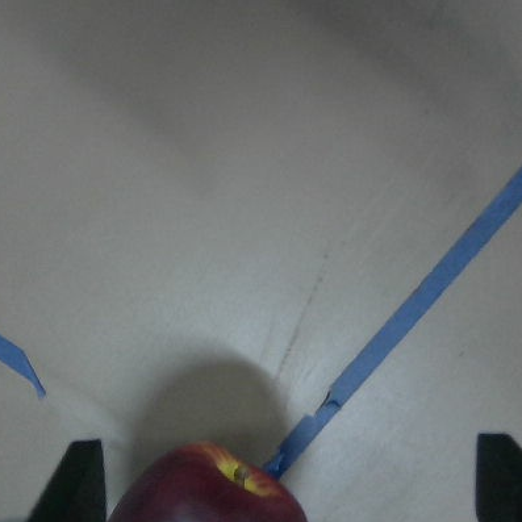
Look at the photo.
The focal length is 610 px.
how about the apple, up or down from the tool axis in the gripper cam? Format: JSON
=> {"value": "down"}
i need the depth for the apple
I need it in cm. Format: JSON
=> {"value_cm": 22.0}
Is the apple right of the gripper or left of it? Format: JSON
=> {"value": "left"}
